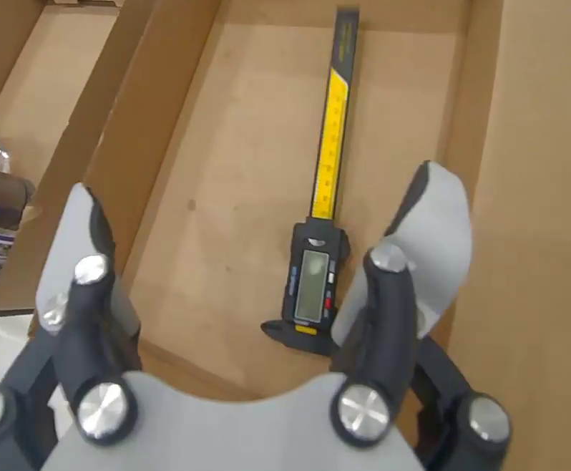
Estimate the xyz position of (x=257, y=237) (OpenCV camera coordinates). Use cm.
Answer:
(-1.9, 0.1, 24.2)

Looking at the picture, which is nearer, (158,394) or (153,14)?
(158,394)

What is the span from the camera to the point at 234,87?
0.859ft

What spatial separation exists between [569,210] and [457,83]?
11.3 centimetres

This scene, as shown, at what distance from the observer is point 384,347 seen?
78mm

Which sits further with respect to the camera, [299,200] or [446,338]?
[299,200]

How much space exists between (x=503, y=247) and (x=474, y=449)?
0.327 feet

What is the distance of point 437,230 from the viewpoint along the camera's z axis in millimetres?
94

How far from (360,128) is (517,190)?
10.8cm

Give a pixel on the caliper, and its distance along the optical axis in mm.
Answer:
(330, 139), 226 mm

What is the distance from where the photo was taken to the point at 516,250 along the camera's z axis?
154mm

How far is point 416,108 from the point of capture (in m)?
0.231

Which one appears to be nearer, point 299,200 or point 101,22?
point 299,200

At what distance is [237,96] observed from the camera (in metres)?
0.259

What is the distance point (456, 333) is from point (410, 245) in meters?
0.079

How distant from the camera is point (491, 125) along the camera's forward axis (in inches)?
6.24

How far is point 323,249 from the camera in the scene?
21.4 centimetres

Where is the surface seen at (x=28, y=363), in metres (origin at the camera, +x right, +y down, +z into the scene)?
(-0.060, 0.031, 0.077)
